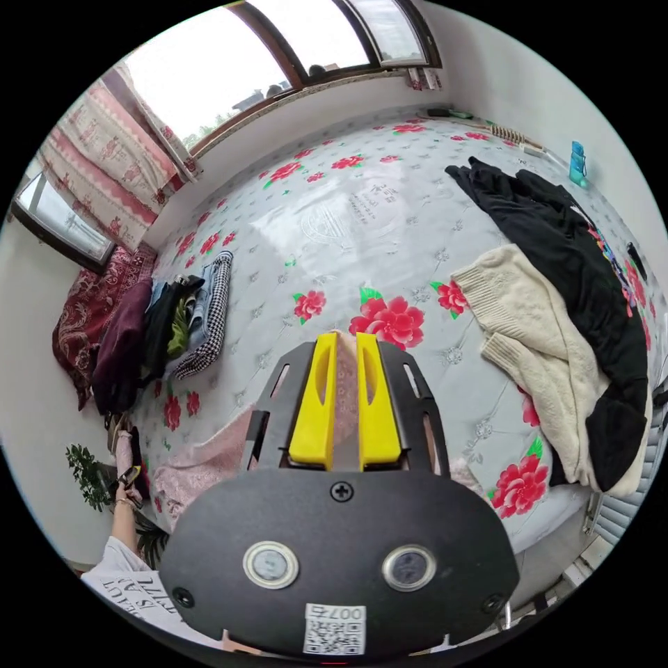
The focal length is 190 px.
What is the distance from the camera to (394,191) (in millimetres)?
464

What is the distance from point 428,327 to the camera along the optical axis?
326mm

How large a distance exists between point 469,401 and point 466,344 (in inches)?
3.87

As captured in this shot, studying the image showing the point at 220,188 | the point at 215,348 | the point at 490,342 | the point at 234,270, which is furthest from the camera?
the point at 220,188

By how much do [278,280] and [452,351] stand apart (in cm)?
43.1

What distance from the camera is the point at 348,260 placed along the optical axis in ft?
1.41

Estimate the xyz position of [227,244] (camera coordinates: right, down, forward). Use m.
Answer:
(-0.439, -0.388, 0.660)

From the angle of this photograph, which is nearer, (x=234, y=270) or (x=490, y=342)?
(x=490, y=342)

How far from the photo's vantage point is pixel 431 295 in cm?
34.1

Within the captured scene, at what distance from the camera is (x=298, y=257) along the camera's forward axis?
48.5 cm

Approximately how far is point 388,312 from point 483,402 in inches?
9.20

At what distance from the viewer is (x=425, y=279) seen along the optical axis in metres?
0.35

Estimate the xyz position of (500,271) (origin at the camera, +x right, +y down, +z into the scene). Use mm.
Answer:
(329, -140, 293)

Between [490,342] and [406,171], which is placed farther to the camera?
[406,171]

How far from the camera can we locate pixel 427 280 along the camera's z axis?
13.87 inches

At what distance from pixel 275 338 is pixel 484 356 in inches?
16.51

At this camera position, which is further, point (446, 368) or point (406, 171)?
point (406, 171)

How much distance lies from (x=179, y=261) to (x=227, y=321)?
0.77 m

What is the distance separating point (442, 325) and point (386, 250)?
210 millimetres

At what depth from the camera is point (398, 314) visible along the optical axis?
351 millimetres

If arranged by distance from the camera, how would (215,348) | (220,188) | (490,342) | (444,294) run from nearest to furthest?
1. (490,342)
2. (444,294)
3. (215,348)
4. (220,188)

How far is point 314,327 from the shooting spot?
400 mm

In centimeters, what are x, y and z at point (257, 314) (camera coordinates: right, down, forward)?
(-20.1, -6.9, 46.9)
